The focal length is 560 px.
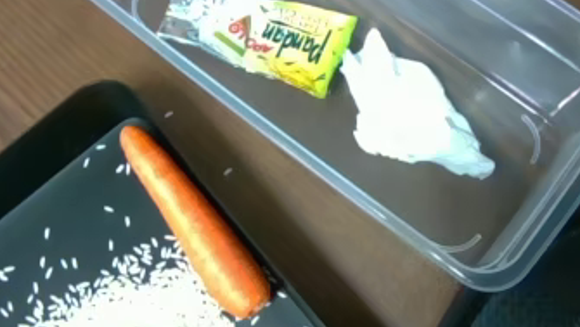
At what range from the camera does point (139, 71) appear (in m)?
0.387

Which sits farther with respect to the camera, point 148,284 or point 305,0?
point 305,0

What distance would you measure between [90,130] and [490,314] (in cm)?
26.2

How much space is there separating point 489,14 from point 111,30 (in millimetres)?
252

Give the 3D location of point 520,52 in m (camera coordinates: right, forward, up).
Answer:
(0.134, 0.314, 0.065)

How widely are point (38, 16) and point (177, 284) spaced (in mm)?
217

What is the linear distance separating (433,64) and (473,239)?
112mm

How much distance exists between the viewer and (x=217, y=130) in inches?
14.42

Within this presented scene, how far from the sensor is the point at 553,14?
0.835ft

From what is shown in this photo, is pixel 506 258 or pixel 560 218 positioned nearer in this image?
pixel 560 218

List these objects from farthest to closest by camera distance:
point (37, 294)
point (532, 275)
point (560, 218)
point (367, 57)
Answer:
point (37, 294)
point (367, 57)
point (532, 275)
point (560, 218)

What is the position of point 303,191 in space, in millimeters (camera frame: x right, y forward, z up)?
(9, 346, -17)

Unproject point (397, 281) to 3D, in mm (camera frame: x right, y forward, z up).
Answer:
(63, 321, -68)

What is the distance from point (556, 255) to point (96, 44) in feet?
1.066

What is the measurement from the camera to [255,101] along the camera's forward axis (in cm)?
36.3

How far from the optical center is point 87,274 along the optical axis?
1.154 feet

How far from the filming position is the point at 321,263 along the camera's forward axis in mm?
332

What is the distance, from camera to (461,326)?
0.298 m

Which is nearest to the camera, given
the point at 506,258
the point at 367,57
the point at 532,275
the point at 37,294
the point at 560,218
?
the point at 560,218

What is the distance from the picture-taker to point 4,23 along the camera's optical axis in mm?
416

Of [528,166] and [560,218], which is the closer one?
[560,218]

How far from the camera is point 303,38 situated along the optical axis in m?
0.348

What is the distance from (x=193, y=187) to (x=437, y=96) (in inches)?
5.97
